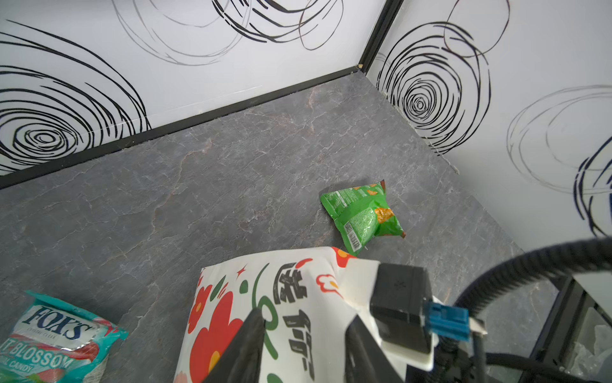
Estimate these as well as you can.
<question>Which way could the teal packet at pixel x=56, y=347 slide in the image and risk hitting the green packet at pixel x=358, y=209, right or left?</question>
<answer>Right</answer>
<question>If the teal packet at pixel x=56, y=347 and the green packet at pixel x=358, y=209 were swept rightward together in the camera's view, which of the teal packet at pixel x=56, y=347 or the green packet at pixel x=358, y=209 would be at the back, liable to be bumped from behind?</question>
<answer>The teal packet</answer>
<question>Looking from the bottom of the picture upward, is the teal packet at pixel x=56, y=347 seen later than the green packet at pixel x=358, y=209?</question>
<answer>No</answer>
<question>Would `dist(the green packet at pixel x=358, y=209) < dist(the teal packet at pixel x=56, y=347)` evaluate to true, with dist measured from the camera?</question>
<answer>No</answer>
